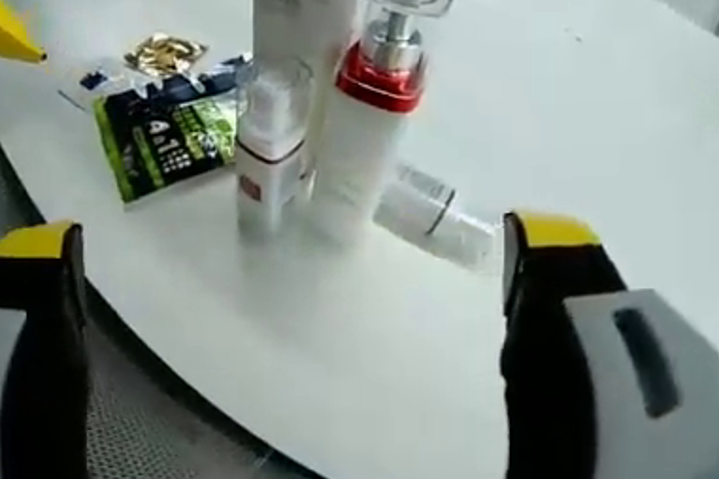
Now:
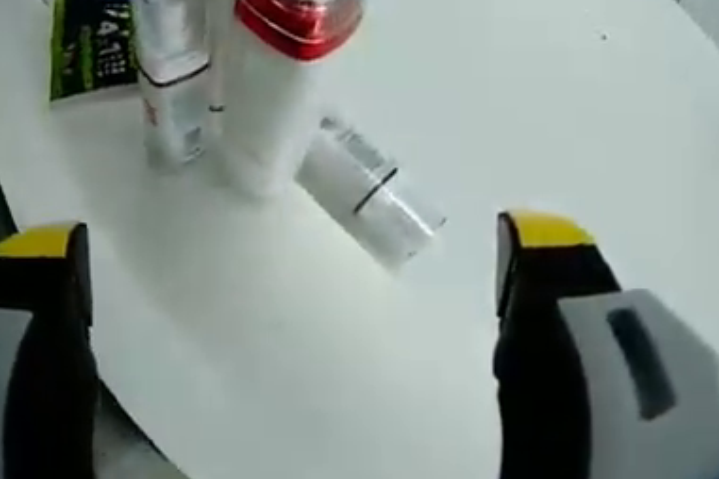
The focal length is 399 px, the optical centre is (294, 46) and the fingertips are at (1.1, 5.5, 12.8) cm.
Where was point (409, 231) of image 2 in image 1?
[478, 237]
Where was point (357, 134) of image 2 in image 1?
[416, 171]
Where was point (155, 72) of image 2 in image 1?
[267, 152]
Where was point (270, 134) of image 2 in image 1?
[367, 185]
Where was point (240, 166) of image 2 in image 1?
[328, 221]
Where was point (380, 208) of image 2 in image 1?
[450, 226]
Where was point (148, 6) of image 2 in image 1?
[260, 94]
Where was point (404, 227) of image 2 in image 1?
[474, 235]
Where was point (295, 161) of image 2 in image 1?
[374, 205]
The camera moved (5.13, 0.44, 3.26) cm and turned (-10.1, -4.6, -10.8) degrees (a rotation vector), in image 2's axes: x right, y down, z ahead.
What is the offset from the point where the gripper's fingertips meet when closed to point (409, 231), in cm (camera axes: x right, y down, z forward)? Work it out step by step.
In image 1: (478, 237)
Lens distortion: too large to triangulate
Depth by eye ≈ 19.1 cm
Right of the camera ≈ 6.2 cm
Down from the camera ≈ 9.9 cm
Offset = (right, down, depth) − fingertips = (6.2, 9.9, 19.1) − (1.1, 5.5, 12.8) = (5.1, 4.4, 6.3) cm
Between the fingers? no
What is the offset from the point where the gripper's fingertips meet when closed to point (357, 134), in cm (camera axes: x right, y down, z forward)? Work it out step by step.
In image 1: (416, 171)
Lens distortion: too large to triangulate
Depth by eye ≈ 21.6 cm
Right of the camera ≈ 3.5 cm
Down from the camera ≈ 4.9 cm
Offset = (right, down, depth) − fingertips = (3.5, 4.9, 21.6) − (1.1, 5.5, 12.8) = (2.4, -0.6, 8.8) cm
Between the fingers? no
